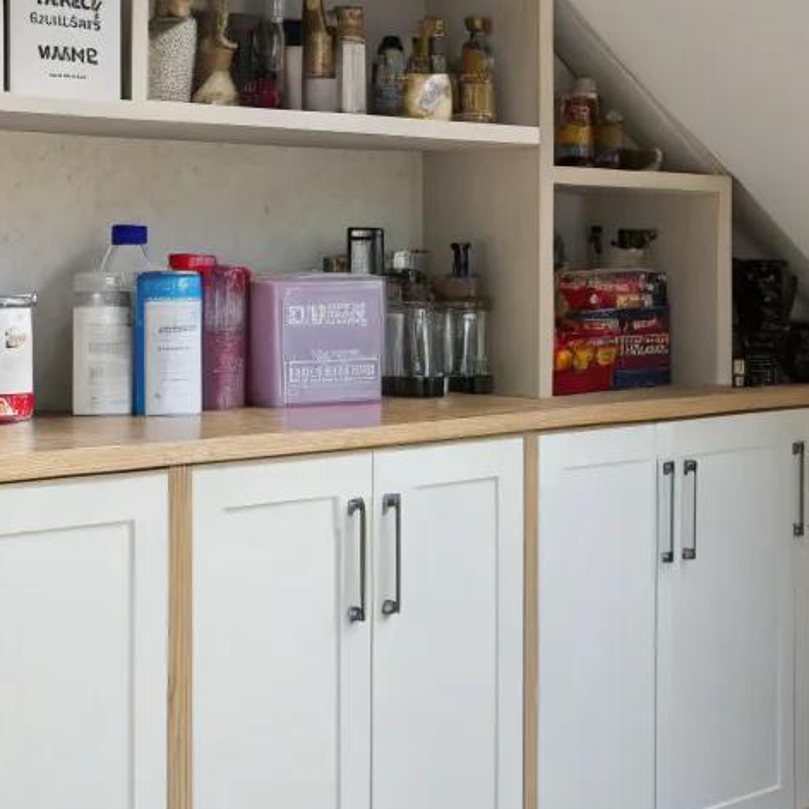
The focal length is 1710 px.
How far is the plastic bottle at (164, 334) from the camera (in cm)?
291.8
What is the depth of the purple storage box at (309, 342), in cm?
310.2
